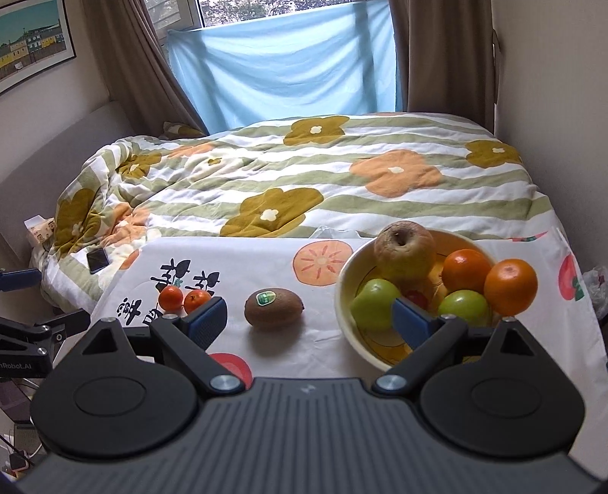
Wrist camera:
| camera depth of the point at x=216, y=171 | 1053 mm |
| the point at x=226, y=41 camera depth | 1288 mm |
| closest to lens, the point at x=371, y=159 or the point at x=319, y=131 | the point at x=371, y=159 |
| 3D distance between the point at x=391, y=30 and the point at x=81, y=262 | 1752 mm |
| the point at x=81, y=262 z distance from camera | 764 mm |
| the point at x=391, y=30 camera depth | 1154 mm |
| point-to-point distance the point at x=216, y=171–the point at x=319, y=131 | 460 mm |
